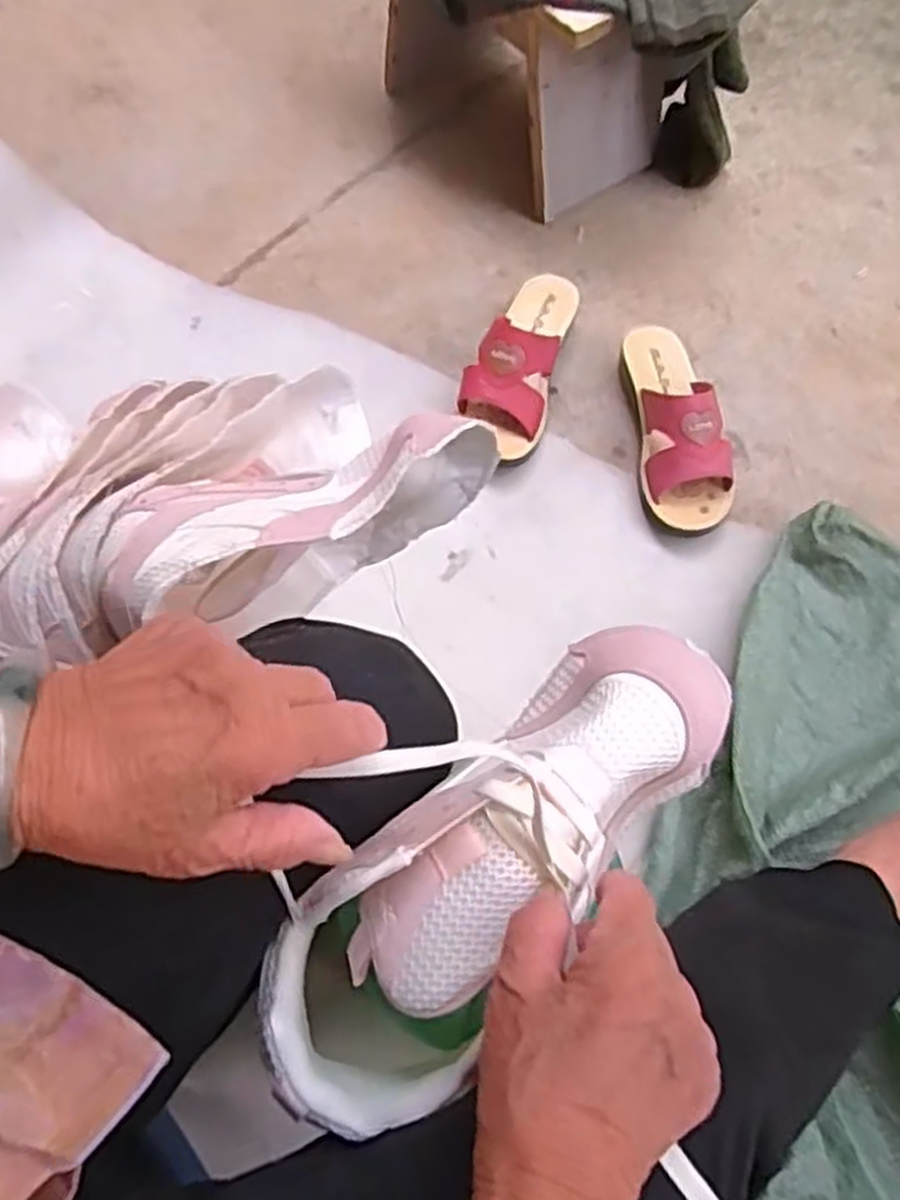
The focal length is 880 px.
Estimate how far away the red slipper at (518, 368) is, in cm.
86.6
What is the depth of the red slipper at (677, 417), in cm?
83.2
